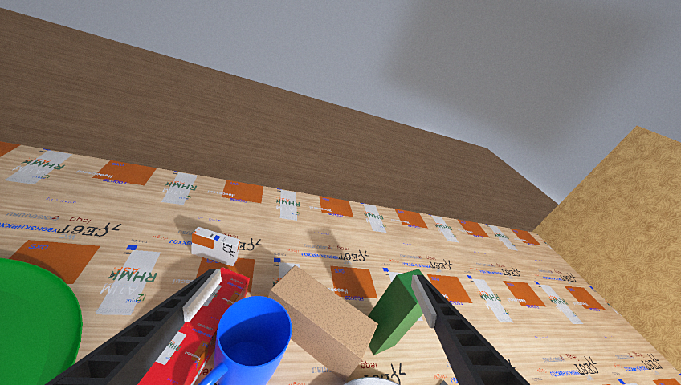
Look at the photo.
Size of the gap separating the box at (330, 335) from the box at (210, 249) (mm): 88
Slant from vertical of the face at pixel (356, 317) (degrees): 90
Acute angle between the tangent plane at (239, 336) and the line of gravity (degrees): 6
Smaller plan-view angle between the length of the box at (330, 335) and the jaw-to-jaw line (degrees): 28
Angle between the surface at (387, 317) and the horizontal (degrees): 90
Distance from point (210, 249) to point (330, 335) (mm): 218
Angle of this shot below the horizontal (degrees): 32
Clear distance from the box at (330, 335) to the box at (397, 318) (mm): 12
